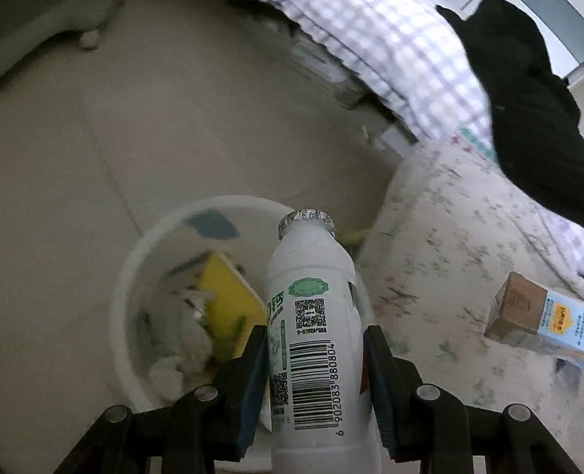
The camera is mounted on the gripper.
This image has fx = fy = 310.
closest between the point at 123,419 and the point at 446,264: the point at 123,419
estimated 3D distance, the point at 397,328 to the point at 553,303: 11.7 centimetres
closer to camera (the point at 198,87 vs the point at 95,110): the point at 95,110
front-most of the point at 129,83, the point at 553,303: the point at 553,303
